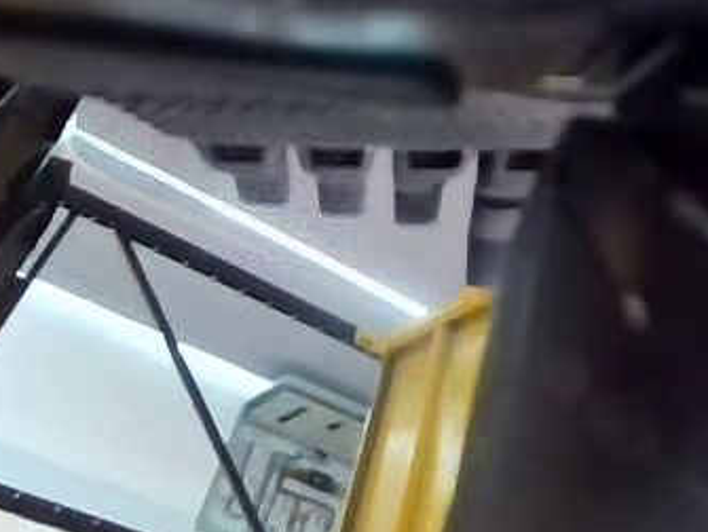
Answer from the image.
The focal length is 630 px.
[request] Hey, which is nearer the camera, the point at (482, 275) or the point at (370, 55)?
[reply] point at (370, 55)
[request] Camera-to-point at (556, 112) range in centimeters? No need to be exact. Number only.
[reply] 6
[request] distance from camera to the point at (563, 129) in centimeters? No need to be exact. Number only.
[reply] 6
[request] Is the separation between the point at (499, 85) and the camera under 10 centimeters? True or false?
[reply] true
[request] What's the distance from my viewpoint to the point at (227, 100) in centimeters? No need to be exact. Number only.
[reply] 7
[request] If I'm looking through this camera, how far away is the point at (603, 345) in centimeters? No need to be exact. Number only.
[reply] 5
